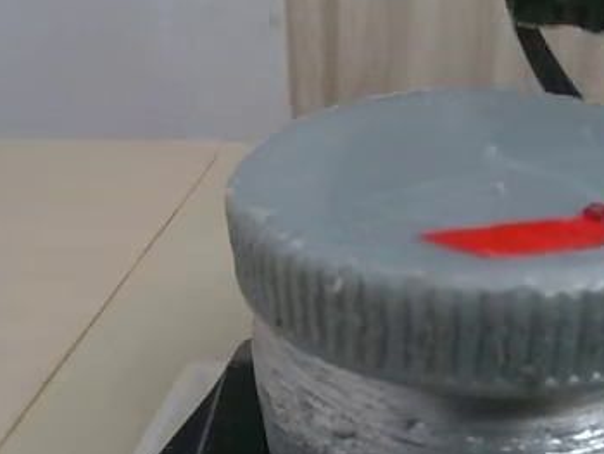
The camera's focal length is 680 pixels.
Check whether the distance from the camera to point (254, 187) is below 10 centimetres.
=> yes
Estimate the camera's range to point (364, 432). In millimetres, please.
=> 54
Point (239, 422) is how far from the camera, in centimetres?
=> 6.9
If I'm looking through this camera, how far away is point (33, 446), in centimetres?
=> 30.5
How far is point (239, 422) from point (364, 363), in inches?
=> 0.9
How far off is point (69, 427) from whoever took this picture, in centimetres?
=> 31.5
